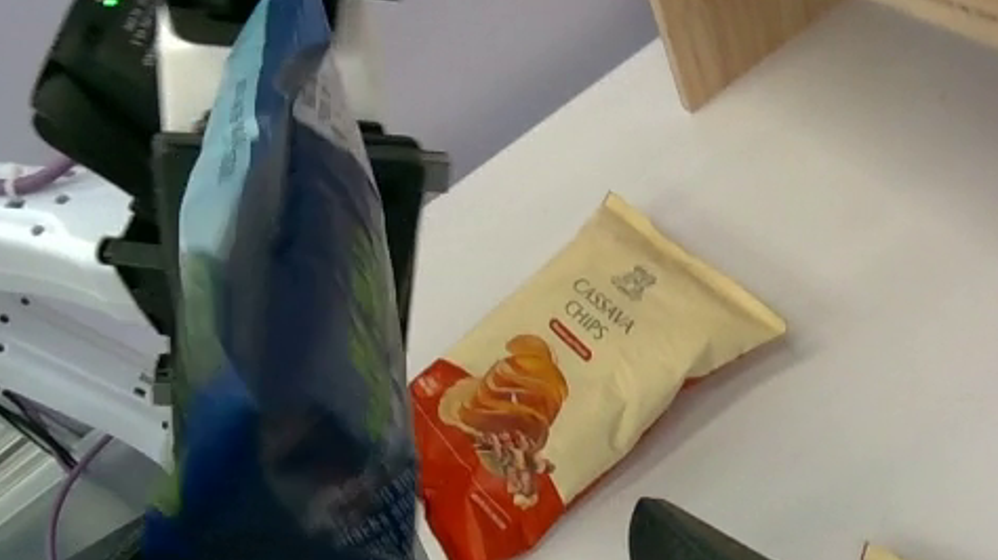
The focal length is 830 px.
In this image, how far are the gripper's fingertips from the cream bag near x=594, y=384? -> 44.4 cm
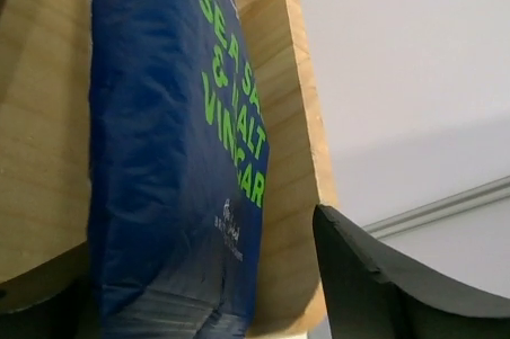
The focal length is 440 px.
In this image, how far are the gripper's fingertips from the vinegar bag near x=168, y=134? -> 7.6 cm
